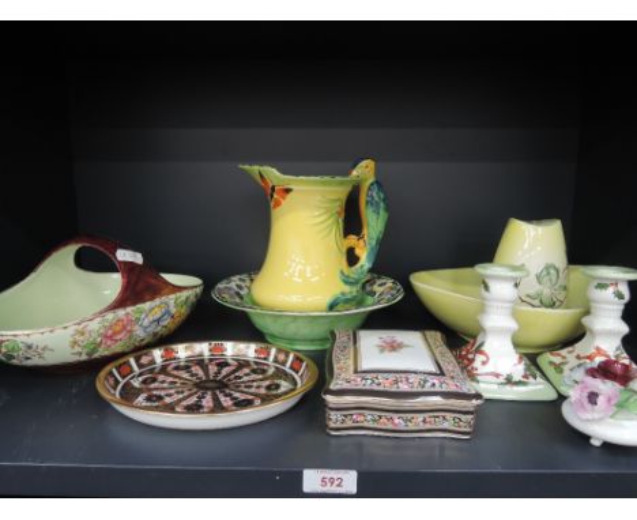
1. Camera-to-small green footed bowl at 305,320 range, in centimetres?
Approximately 103.5 cm
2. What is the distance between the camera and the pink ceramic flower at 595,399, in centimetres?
Approximately 82.3 cm
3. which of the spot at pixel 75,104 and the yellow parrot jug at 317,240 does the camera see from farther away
The spot at pixel 75,104
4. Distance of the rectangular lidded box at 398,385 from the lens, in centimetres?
Approximately 85.7 cm
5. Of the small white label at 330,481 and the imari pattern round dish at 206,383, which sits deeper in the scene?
The imari pattern round dish
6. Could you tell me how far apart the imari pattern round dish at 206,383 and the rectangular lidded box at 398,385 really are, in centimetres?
Approximately 22.7 cm
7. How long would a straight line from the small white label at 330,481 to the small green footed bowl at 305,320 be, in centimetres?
Approximately 26.2 cm
